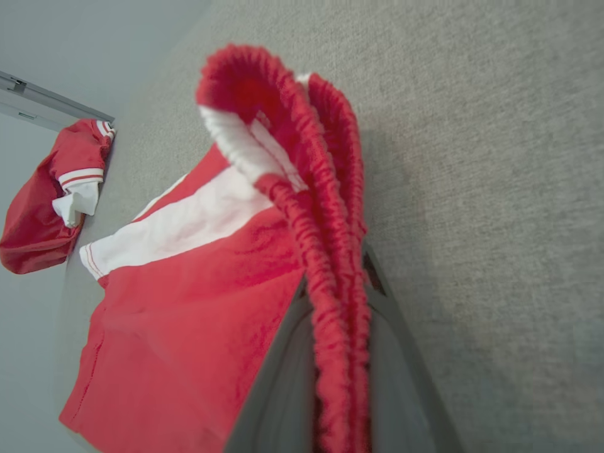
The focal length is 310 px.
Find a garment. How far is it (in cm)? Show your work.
Location: (36, 249)
Endpoints: (14, 272), (103, 121)
Apparent size = √((103 − 14)² + (272 − 121)²) = 175 px
True size ≈ 25.6 cm
Depth = focal length × true size ÷ apparent size = 310 × 25.6 ÷ 175 = 45.3 cm
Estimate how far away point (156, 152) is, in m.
0.288
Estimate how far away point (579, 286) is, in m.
0.081
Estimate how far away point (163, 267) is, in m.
0.204
